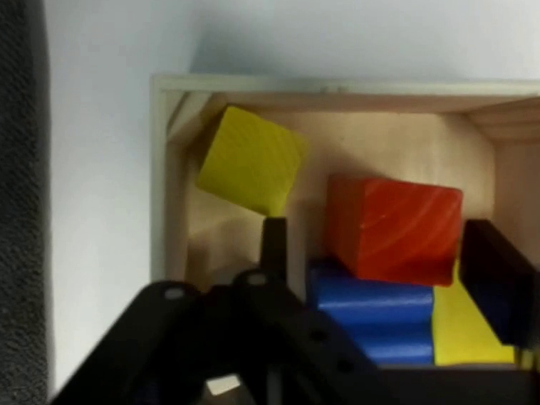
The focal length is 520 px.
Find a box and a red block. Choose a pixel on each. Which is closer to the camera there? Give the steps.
Box: pixel (500, 139), depth ~ 20.3 cm
Red block: pixel (392, 220), depth ~ 15.2 cm
Depths: 15.2 < 20.3
Answer: red block
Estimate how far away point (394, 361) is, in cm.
18.0
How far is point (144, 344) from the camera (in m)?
0.099
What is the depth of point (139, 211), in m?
0.206
